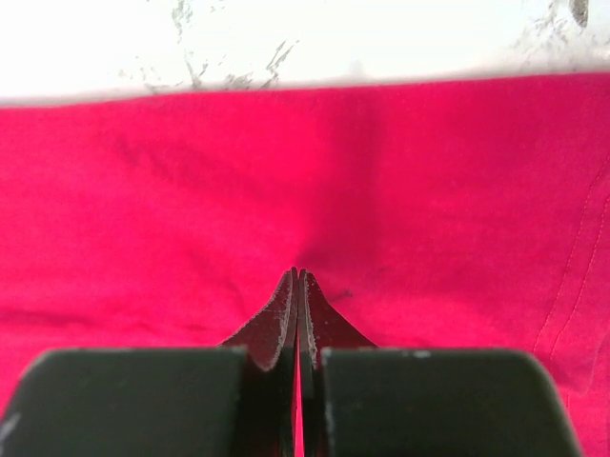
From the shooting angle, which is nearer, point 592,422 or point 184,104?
point 184,104

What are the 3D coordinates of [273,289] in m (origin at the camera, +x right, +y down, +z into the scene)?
(-0.013, 0.026, 0.163)

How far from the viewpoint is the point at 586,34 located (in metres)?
0.13

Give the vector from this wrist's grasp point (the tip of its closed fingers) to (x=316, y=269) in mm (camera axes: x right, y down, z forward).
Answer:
(8, -4, 9)

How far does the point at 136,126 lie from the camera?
147mm

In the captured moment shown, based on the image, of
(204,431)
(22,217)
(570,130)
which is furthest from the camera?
(22,217)

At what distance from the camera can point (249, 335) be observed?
0.279 ft

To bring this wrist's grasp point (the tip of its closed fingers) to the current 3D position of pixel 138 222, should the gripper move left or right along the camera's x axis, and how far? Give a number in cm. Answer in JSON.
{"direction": "left", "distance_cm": 6.9}

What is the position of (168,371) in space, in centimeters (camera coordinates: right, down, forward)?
(-1.2, 1.3, 3.3)

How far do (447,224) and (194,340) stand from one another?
12.4 centimetres

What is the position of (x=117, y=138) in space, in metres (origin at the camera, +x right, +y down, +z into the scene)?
(-0.074, -0.037, 0.148)

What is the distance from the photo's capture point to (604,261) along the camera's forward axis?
0.483ft

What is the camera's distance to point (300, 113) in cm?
14.1

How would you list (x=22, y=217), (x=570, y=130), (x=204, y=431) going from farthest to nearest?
(x=22, y=217), (x=570, y=130), (x=204, y=431)

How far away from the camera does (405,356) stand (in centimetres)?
3.4

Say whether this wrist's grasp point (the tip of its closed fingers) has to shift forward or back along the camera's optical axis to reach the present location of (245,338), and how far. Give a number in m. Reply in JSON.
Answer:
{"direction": "back", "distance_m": 0.065}

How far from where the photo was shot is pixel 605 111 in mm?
131

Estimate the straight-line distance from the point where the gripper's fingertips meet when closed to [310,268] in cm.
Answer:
1.1

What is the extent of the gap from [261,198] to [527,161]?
10.3cm

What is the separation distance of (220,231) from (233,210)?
0.01 meters

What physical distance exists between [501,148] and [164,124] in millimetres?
130

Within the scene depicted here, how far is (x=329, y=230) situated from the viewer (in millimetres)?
153

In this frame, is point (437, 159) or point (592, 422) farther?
point (592, 422)

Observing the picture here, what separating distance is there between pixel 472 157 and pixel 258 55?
89mm

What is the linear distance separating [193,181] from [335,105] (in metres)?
0.06

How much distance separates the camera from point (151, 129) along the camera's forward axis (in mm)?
147
